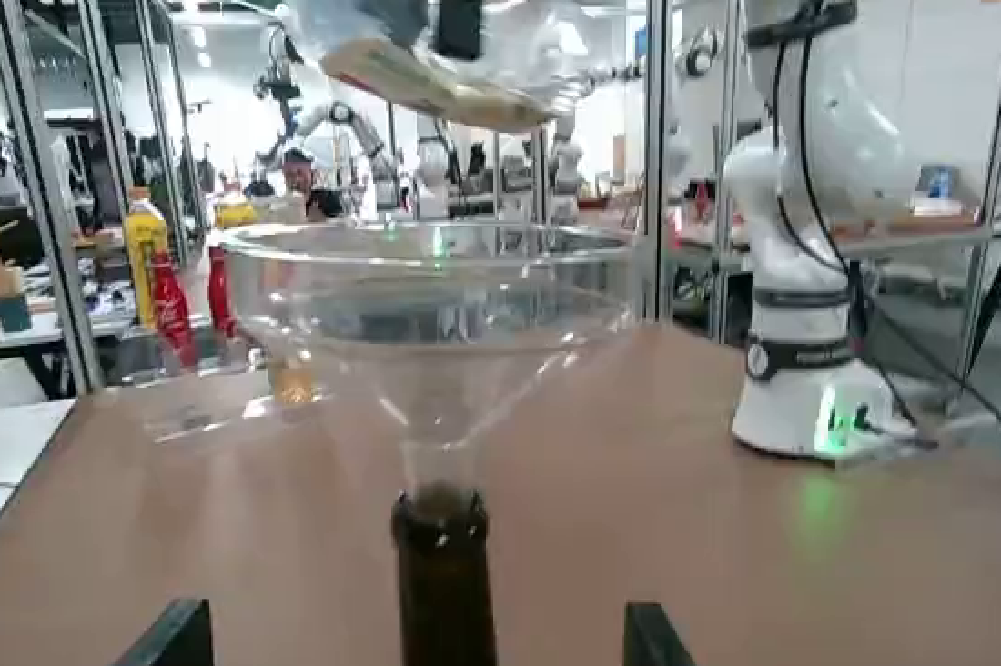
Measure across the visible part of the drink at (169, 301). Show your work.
True size ≈ 19.4 cm
Opposite edges: (160, 254), (181, 364)
Size in pixels = √((181 − 160)² + (364 − 254)²) = 112 px
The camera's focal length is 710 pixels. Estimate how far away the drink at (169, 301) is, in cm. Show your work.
Depth = focal length × true size ÷ size in pixels = 710 × 19.4 ÷ 112 = 123.0 cm
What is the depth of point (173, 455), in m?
1.009
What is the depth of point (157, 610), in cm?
65.9
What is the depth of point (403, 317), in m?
0.169
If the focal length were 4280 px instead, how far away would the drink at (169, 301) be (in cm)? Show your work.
Depth = focal length × true size ÷ size in pixels = 4280 × 19.4 ÷ 112 = 741.4 cm
